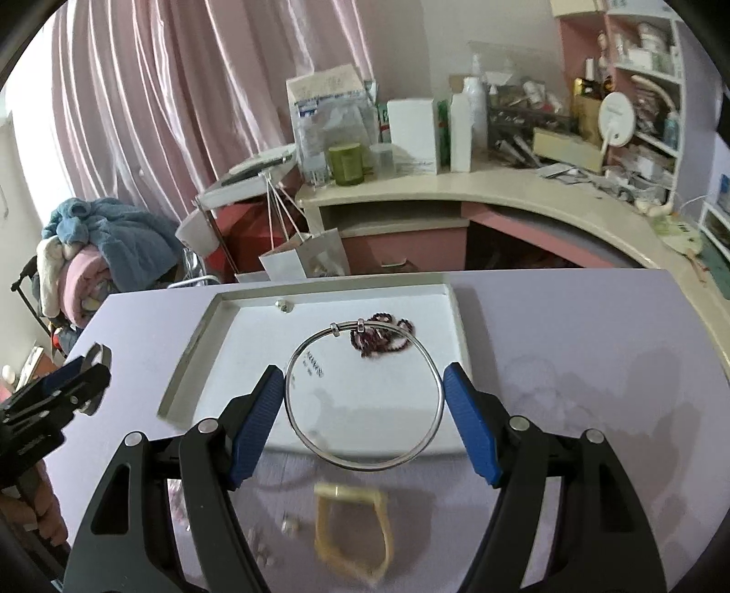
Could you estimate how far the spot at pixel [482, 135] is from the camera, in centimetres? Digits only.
67.5
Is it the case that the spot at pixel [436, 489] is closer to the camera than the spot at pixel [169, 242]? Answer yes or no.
yes
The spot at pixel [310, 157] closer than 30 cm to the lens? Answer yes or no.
no
